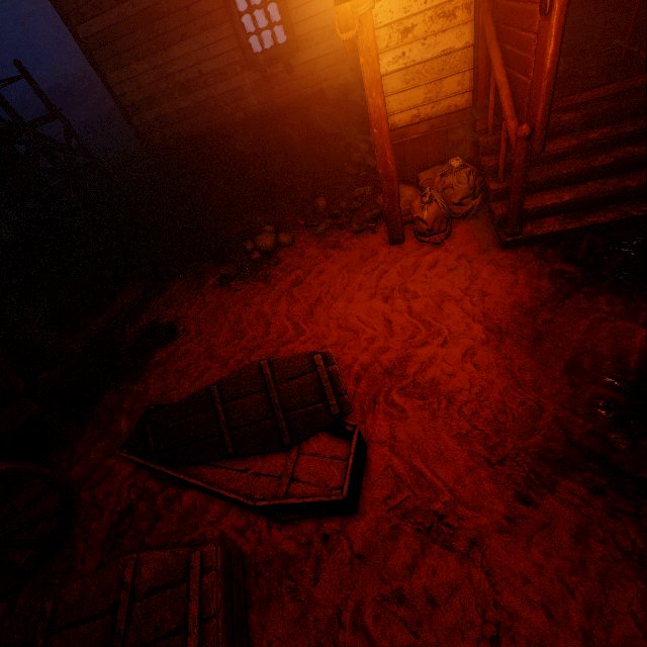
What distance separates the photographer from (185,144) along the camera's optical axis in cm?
827

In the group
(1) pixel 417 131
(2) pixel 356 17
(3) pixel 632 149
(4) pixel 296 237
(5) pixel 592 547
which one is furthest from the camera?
(4) pixel 296 237

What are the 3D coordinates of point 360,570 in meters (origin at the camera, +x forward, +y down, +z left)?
(1.97, 1.50, -0.22)

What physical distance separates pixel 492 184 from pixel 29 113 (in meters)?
38.2

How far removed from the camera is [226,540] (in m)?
2.29

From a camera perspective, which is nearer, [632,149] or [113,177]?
[632,149]

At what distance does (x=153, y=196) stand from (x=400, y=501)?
9.96 meters

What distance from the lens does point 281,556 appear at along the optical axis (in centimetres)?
212

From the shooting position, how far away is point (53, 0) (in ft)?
21.5

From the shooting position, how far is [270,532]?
225 cm

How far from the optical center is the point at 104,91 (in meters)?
22.8

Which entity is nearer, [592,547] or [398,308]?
[592,547]

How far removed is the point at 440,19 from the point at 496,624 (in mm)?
5126

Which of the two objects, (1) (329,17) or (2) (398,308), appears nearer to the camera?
(2) (398,308)

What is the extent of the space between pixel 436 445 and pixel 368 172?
4.90m

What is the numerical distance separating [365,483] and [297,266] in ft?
9.79

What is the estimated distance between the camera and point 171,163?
887 centimetres

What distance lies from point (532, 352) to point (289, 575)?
2.40 metres

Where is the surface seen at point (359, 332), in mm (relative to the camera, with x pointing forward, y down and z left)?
(3297, 88, -366)

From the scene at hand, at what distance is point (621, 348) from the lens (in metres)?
2.43

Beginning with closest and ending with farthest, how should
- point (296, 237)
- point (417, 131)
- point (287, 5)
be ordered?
point (417, 131)
point (296, 237)
point (287, 5)

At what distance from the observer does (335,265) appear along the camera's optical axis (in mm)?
4227

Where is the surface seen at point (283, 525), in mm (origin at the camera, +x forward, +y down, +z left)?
(2258, 1408, 279)
